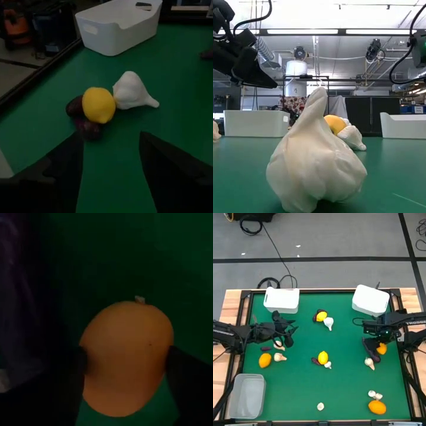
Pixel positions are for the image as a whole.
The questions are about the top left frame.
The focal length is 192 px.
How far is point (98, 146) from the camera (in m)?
0.272
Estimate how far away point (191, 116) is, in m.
0.289
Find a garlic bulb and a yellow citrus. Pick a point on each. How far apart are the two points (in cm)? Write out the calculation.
Garlic bulb: pixel (133, 93), depth: about 28.7 cm
Yellow citrus: pixel (99, 105), depth: about 27.6 cm
Offset in the image plane: about 5.4 cm
Depth offset = 28.7 - 27.6 = 1.1 cm
Straight-line distance = sqrt(offset in the image plane^2 + depth offset^2) = sqrt(5.4^2 + 1.1^2) = 5.5 cm
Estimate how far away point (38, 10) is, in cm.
216.7
